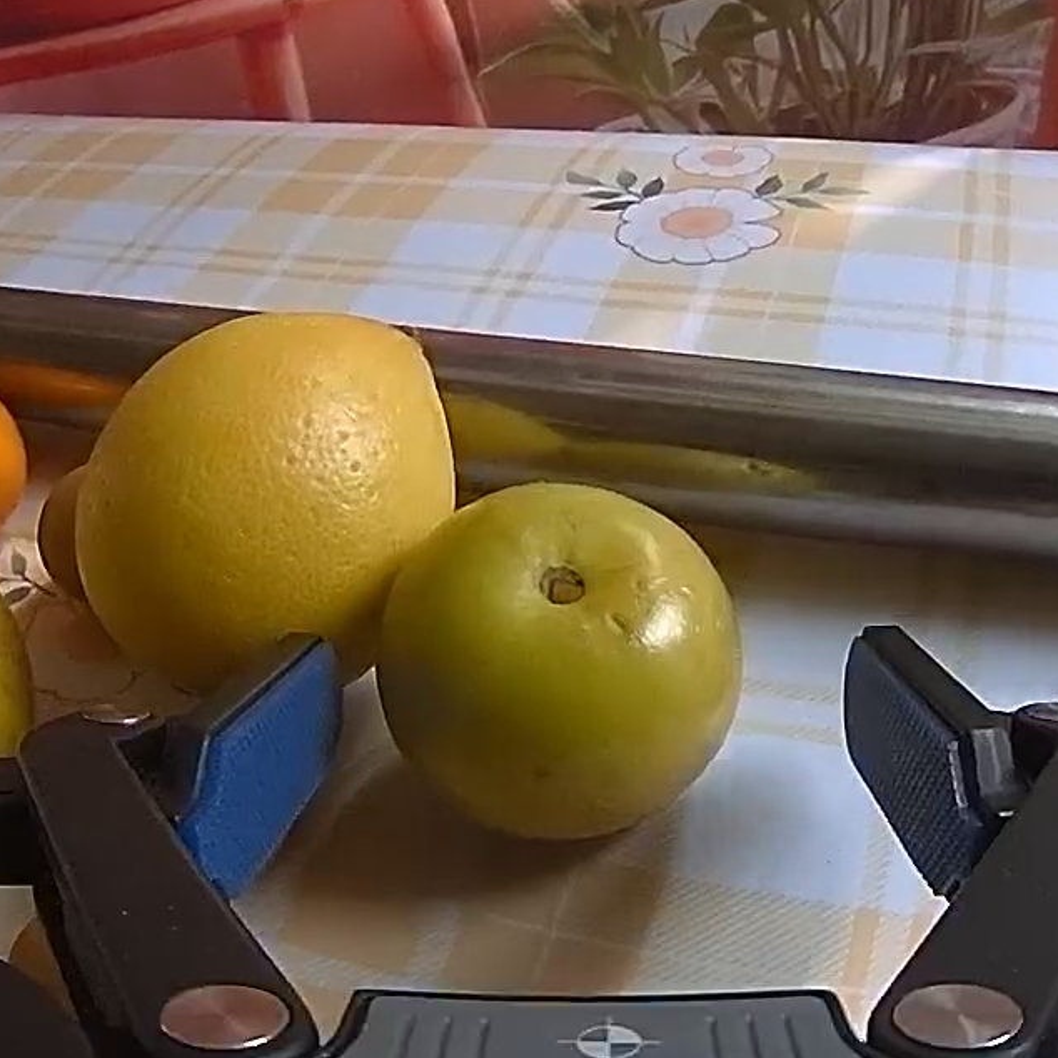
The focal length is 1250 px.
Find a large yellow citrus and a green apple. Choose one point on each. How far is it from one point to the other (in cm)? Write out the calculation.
Large yellow citrus: pixel (256, 493), depth: about 15.8 cm
Green apple: pixel (563, 643), depth: about 14.2 cm
Gap in the image plane: about 4.3 cm
Depth gap = 15.8 - 14.2 = 1.6 cm
Distance = sqrt(gap in the image plane^2 + depth gap^2) = sqrt(4.3^2 + 1.6^2) = 4.6 cm
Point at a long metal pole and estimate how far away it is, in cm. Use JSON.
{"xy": [776, 448], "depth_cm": 19.1}
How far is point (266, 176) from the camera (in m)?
0.337
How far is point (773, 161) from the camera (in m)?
0.321
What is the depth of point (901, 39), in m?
0.759
